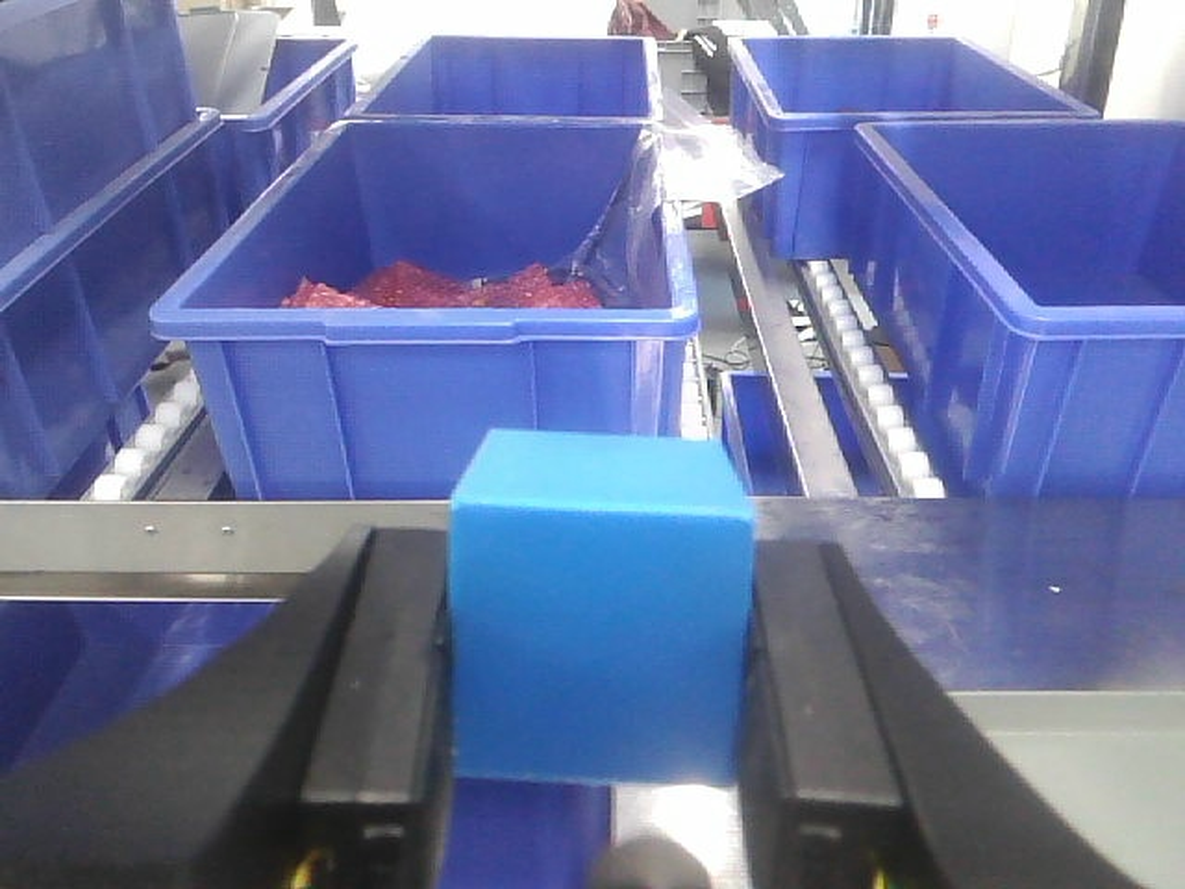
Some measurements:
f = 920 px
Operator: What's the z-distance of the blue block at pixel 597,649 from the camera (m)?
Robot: 0.104m
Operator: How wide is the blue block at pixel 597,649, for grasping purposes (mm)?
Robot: 34mm
